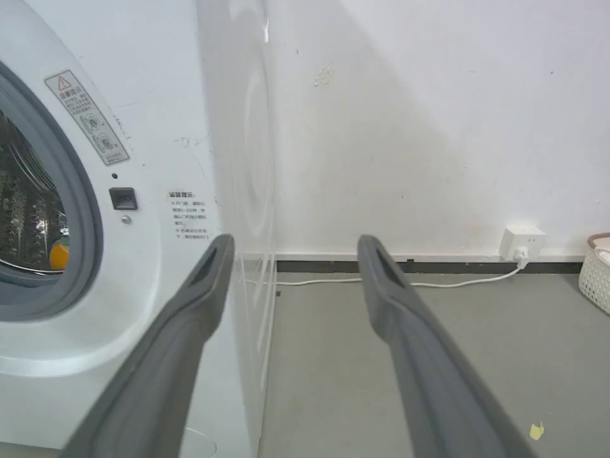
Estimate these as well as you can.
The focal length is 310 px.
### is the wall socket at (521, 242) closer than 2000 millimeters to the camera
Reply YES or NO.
YES

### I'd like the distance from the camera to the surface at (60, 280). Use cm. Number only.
32.6

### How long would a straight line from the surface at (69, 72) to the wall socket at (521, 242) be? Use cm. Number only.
100.6

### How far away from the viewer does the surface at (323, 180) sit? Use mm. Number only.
821

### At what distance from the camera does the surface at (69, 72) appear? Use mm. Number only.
229

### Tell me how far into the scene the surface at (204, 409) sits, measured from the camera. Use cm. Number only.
40.5

